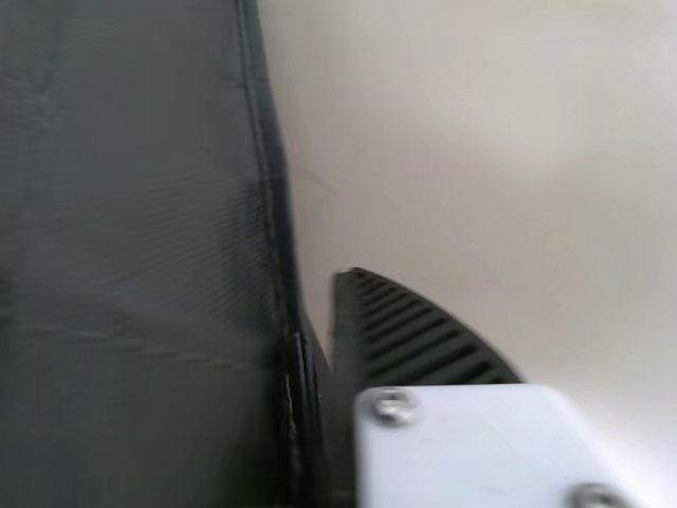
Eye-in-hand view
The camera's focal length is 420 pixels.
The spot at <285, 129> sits 19 centimetres from the camera.
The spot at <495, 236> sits 16 centimetres from the camera.
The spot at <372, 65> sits 19 centimetres from the camera.
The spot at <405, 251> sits 17 centimetres from the camera.
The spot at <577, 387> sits 14 centimetres from the camera.
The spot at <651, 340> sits 13 centimetres from the camera.
